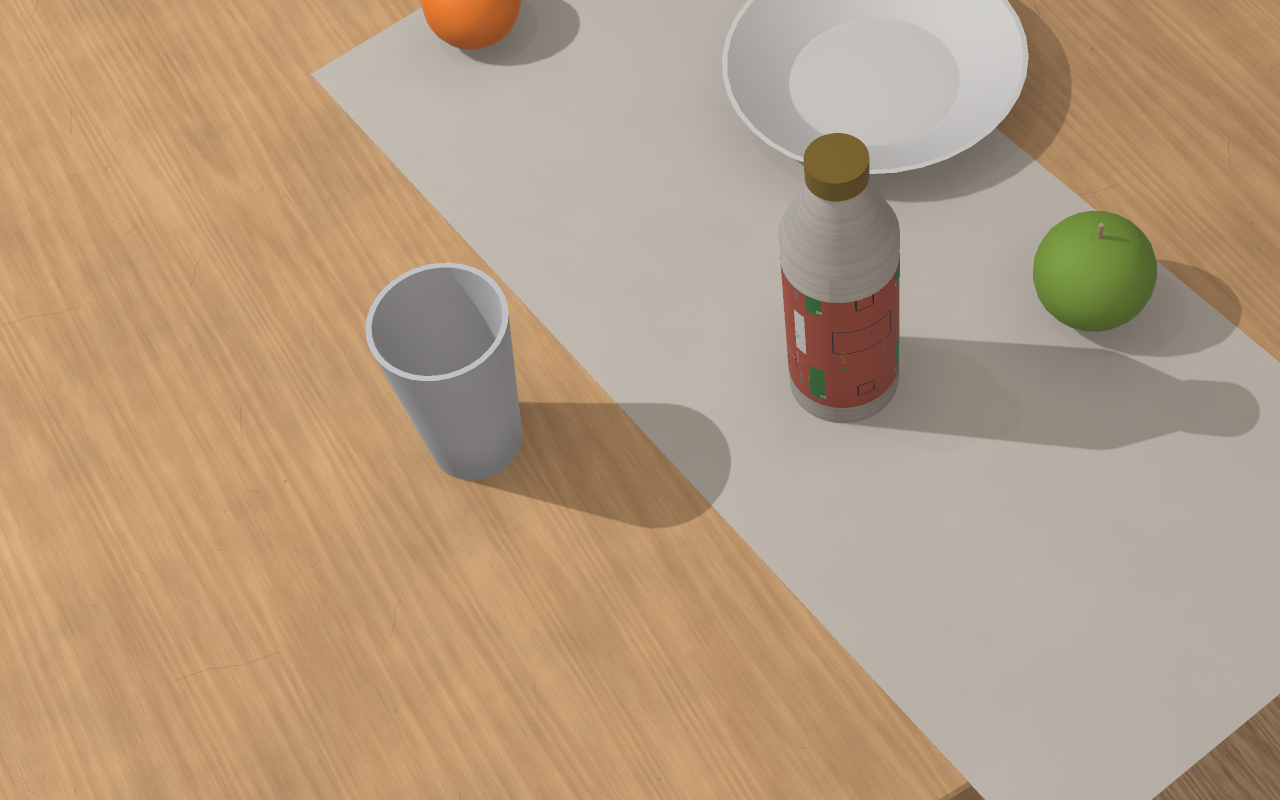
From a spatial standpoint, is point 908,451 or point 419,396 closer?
point 419,396

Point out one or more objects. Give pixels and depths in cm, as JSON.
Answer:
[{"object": "plate", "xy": [876, 74], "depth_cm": 115.9}, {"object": "cup", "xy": [446, 339], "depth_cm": 102.0}]

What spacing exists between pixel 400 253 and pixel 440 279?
5.92 inches

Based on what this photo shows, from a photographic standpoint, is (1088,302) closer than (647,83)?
Yes

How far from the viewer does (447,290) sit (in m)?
0.992

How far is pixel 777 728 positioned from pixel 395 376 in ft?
0.822

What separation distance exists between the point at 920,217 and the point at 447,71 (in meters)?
0.309

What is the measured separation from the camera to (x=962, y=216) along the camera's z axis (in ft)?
3.610

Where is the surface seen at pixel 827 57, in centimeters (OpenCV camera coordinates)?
(11.2, -20.4, 117.0)

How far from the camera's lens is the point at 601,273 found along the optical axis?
3.627 ft

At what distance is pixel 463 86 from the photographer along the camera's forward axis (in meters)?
1.194

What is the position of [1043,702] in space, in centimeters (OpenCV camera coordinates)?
(19.3, 14.4, 93.7)

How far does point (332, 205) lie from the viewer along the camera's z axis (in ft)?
3.787

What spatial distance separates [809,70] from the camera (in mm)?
1166

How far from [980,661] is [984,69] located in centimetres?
37.4

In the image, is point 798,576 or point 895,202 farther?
point 895,202

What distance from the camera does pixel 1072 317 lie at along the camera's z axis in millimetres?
1021

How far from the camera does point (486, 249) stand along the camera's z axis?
1.124 metres
